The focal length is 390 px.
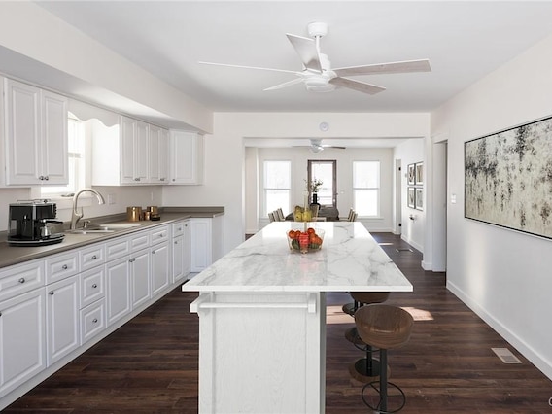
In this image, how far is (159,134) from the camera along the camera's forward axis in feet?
17.4

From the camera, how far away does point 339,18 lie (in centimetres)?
266

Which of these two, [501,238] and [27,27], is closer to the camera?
[27,27]

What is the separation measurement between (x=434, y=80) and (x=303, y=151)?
663 cm

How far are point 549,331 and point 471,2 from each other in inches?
92.4

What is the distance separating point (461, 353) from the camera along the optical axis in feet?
10.5

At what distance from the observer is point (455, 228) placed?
16.2ft

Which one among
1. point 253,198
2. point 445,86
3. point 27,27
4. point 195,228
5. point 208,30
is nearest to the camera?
point 27,27

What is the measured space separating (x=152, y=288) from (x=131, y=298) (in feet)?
1.51

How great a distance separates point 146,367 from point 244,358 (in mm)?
1374

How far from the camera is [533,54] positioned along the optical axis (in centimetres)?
312

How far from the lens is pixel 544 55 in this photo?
296cm

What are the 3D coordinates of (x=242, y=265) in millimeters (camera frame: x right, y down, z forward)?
(-189, 331, 2223)

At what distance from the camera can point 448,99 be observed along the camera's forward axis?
5.03m

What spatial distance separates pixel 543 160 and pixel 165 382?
3.17 meters

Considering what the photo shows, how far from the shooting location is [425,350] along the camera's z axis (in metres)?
3.26

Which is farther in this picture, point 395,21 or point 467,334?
point 467,334

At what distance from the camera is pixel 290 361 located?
6.45 ft

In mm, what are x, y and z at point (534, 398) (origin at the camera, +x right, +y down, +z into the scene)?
(1666, 1239, 2545)

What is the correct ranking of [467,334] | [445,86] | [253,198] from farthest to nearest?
[253,198], [445,86], [467,334]

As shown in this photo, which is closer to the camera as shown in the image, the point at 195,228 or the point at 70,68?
the point at 70,68

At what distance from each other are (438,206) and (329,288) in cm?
481

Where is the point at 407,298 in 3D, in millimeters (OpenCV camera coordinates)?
(1565, 1092, 4687)
